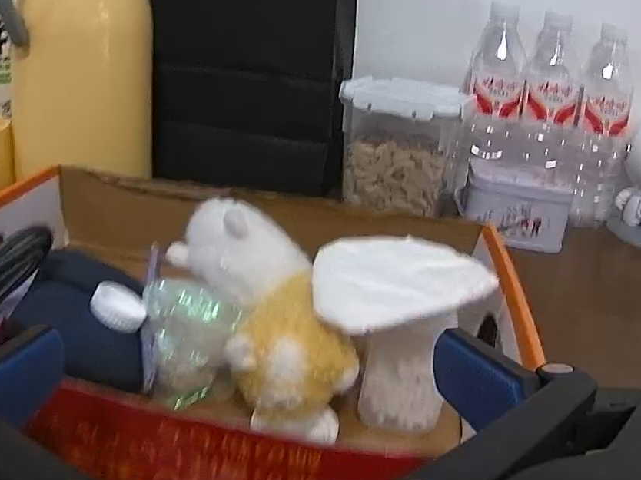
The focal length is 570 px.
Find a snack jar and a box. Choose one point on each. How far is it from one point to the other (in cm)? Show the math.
Snack jar: at (400, 125), depth ≈ 51.6 cm
Box: at (524, 205), depth ≈ 49.7 cm
Offset across the image ≈ 14.0 cm
Depth offset = 51.6 - 49.7 = 1.9 cm
Straight-line distance = √(offset across the image² + depth offset²) = √(14.0² + 1.9²) = 14.1 cm
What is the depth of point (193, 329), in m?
0.278
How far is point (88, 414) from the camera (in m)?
0.199
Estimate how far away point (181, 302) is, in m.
0.287
